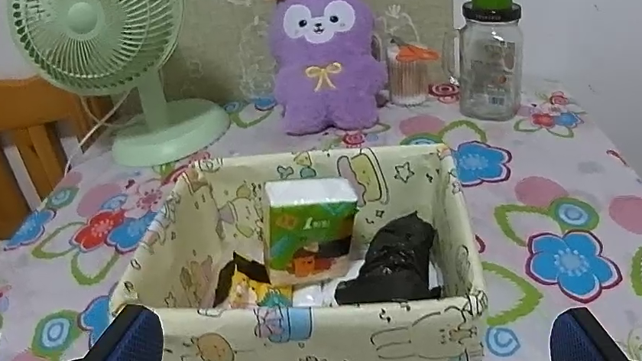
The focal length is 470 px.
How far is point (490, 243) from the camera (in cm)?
38.2
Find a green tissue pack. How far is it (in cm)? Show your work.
Location: (310, 223)
Endpoints: (267, 230), (352, 229)
Size in pixels = √((352 − 267)² + (230 − 229)²) = 85 px
Actual size ≈ 5.2 cm
Depth = focal length × actual size ÷ size in pixels = 470 × 5.2 ÷ 85 = 28.8 cm
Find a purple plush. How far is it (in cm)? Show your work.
Location: (325, 51)
Endpoints: (273, 55), (372, 47)
Size in pixels = √((372 − 273)² + (55 − 47)²) = 99 px
Actual size ≈ 12.6 cm
Depth = focal length × actual size ÷ size in pixels = 470 × 12.6 ÷ 99 = 59.8 cm
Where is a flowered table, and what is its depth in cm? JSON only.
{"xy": [574, 258], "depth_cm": 35.3}
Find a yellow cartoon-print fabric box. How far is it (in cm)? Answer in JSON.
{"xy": [329, 357], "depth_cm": 22.6}
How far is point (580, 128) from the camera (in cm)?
53.4
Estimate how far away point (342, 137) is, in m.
0.570
